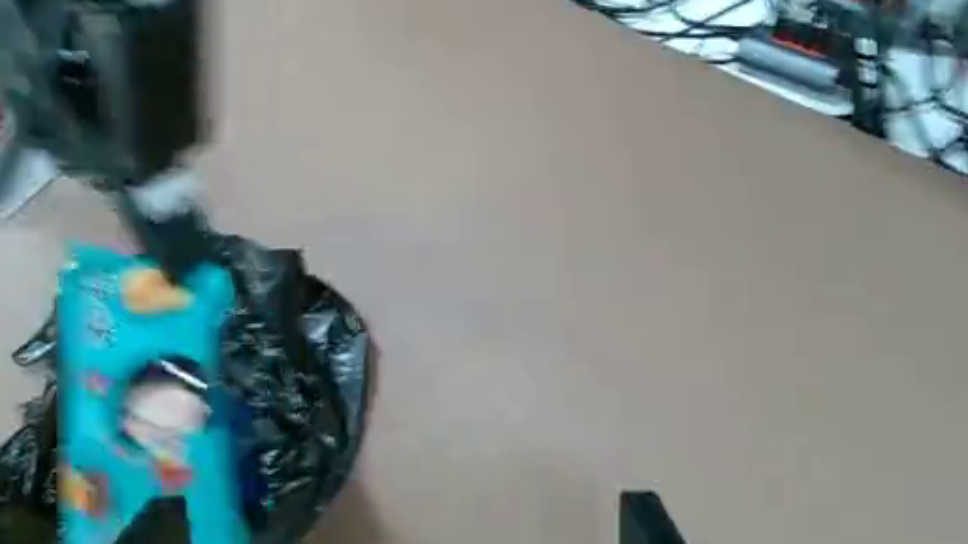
Distance the end effector must still advance to come level with the teal-blue packet @ [144, 428]?
A: 51.2 cm
B: 11.4 cm
C: 24.1 cm
C: 24.1 cm
Check: the teal-blue packet @ [144, 428] lies to the left of the end effector?
A: No
B: Yes
B: Yes
